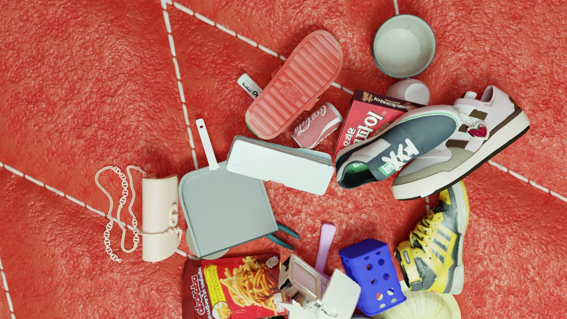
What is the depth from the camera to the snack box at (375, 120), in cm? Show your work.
Opposite edges: (334, 161), (426, 105)
Real size across the view ~ 19.9 cm
Apparent size = sqrt((426 - 334)**2 + (161 - 105)**2) = 108 px
Focal length ~ 410 px
Depth = focal length * real size / apparent size = 410 * 19.9 / 108 = 75.5 cm
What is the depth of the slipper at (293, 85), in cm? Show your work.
Opposite edges: (336, 39), (255, 135)
Real size across the view ~ 24.2 cm
Apparent size = sqrt((336 - 255)**2 + (135 - 39)**2) = 126 px
Depth = focal length * real size / apparent size = 410 * 24.2 / 126 = 78.7 cm
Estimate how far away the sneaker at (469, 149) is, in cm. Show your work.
Opposite edges: (391, 190), (514, 100)
Real size across the view ~ 27.7 cm
Apparent size = sqrt((514 - 391)**2 + (190 - 100)**2) = 152 px
Depth = focal length * real size / apparent size = 410 * 27.7 / 152 = 74.7 cm
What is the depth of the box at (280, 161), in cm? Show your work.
Opposite edges: (229, 150), (332, 176)
Real size across the view ~ 19.8 cm
Apparent size = sqrt((332 - 229)**2 + (176 - 150)**2) = 106 px
Depth = focal length * real size / apparent size = 410 * 19.8 / 106 = 76.6 cm
